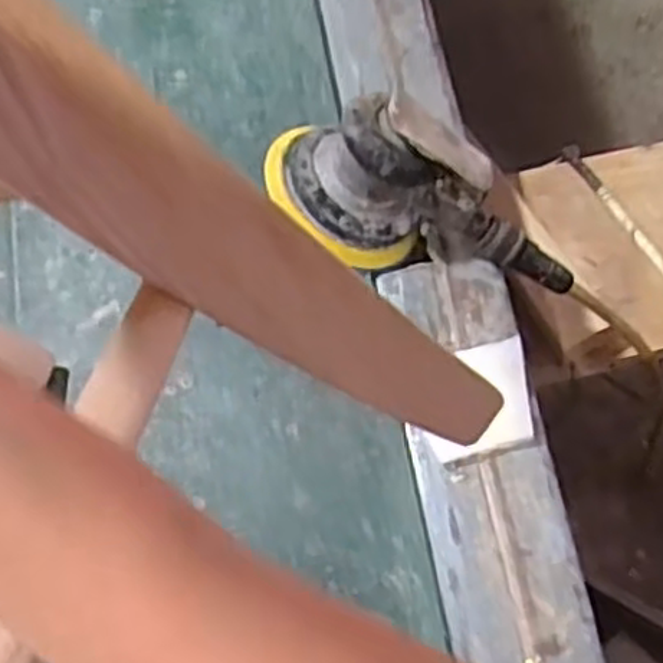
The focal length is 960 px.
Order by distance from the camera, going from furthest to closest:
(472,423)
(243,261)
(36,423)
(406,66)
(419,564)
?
1. (406,66)
2. (419,564)
3. (472,423)
4. (243,261)
5. (36,423)

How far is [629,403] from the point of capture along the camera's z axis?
127.0 cm

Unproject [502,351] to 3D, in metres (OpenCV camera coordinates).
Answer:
(0.115, 0.014, 0.636)

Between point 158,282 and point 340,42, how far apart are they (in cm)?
52.2

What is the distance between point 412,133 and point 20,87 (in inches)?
15.07

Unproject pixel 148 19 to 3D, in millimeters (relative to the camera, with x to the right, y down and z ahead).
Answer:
(-143, -250, 827)

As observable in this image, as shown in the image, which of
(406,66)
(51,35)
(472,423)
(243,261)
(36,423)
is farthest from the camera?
(406,66)

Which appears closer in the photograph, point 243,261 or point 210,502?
point 243,261

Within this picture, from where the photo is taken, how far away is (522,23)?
1653 mm

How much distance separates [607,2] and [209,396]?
1.286 m

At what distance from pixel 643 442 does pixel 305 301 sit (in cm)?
101.1

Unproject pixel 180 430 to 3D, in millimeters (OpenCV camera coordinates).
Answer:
(-98, 67, 652)

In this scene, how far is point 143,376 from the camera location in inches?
12.29

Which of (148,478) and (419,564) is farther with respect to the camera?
(419,564)

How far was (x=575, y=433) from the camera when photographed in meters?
1.310

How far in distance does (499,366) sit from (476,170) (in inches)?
5.24

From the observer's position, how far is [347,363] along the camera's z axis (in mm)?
358

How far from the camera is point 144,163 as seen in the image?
30.0 cm

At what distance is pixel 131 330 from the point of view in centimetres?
31.7

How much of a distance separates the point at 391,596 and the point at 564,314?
0.924 ft

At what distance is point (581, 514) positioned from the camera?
130.0cm

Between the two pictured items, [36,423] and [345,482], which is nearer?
[36,423]

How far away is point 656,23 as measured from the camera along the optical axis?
1608mm
